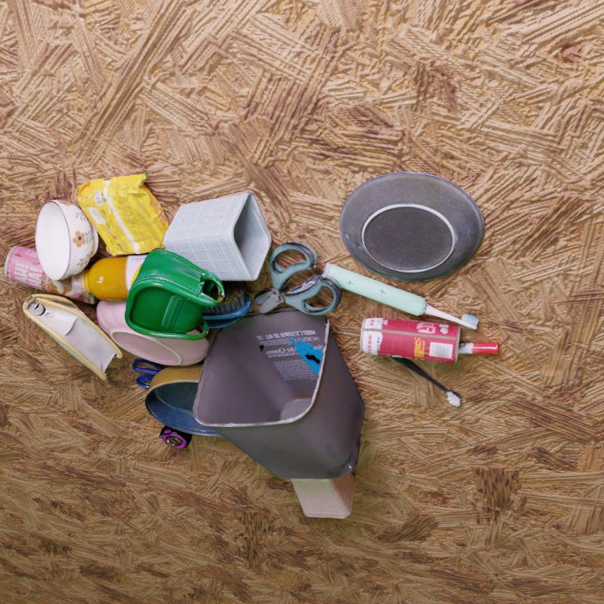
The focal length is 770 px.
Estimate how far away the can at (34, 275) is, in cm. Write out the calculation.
Edges: (3, 266), (94, 296)
Physical size ~ 14.8 cm
Size in pixels = sqrt((94 - 3)**2 + (296 - 266)**2) = 96 px
Depth = focal length * physical size / size in pixels = 770 * 14.8 / 96 = 118.7 cm
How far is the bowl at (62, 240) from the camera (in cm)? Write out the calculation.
Edges: (60, 200), (60, 280)
Physical size ~ 11.5 cm
Size in pixels = 280 - 200 = 80 px
Depth = focal length * physical size / size in pixels = 770 * 11.5 / 80 = 110.7 cm
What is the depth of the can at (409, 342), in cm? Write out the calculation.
Edges: (360, 334), (458, 344)
Physical size ~ 14.0 cm
Size in pixels = sqrt((458 - 360)**2 + (344 - 334)**2) = 99 px
Depth = focal length * physical size / size in pixels = 770 * 14.0 / 99 = 108.9 cm
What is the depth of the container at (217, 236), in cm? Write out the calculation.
Edges: (163, 238), (271, 237)
Physical size ~ 14.4 cm
Size in pixels = sqrt((271 - 163)**2 + (238 - 237)**2) = 108 px
Depth = focal length * physical size / size in pixels = 770 * 14.4 / 108 = 102.7 cm
